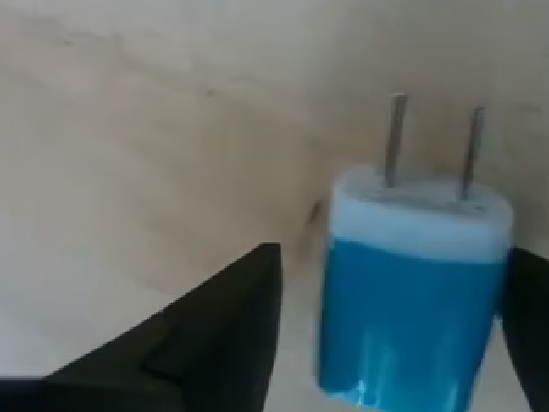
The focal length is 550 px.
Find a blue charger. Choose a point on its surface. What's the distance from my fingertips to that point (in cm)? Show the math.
Where the fingertips would meet: pixel (391, 267), depth ≈ 11.0 cm
Blue charger: pixel (421, 231), depth ≈ 8.3 cm
Forward = object depth - fingertip depth = 8.3 - 11.0 = -2.7 cm
Right of the fingertips ≈ 0.2 cm
Down from the fingertips ≈ -1.0 cm
Straight-line distance = √(forward² + right² + down²) = √((-2.7)² + 0.2² + (-1.0)²) = 2.9 cm
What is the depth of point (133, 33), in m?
0.12
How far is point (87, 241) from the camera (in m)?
0.13
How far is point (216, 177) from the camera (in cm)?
12.0
